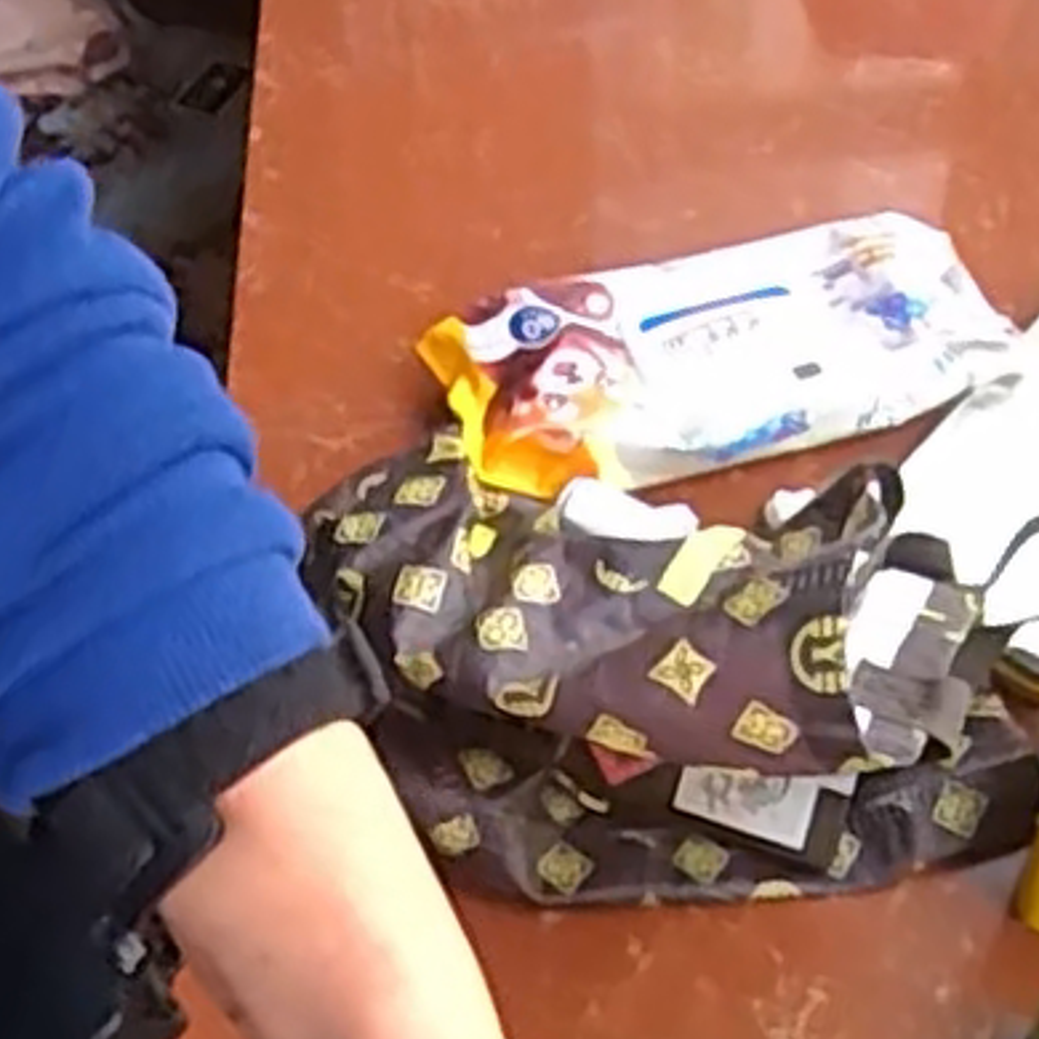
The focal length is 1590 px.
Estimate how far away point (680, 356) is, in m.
0.760
